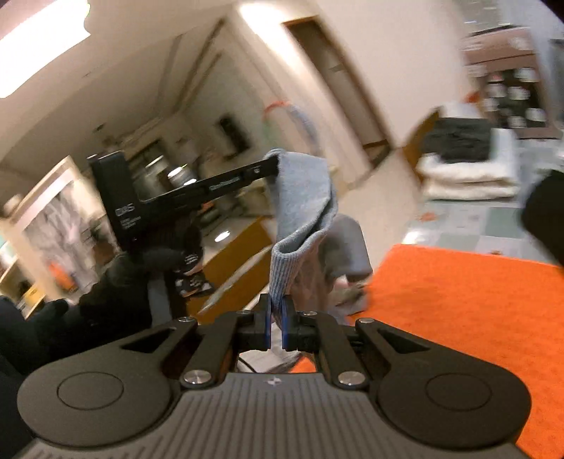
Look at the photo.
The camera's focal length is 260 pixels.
How far away from the viewer does the surface at (245, 81) sit? (in m) 2.83
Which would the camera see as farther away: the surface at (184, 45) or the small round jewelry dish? No small round jewelry dish visible
depth from camera for the dark folded garment
(in m) 0.48
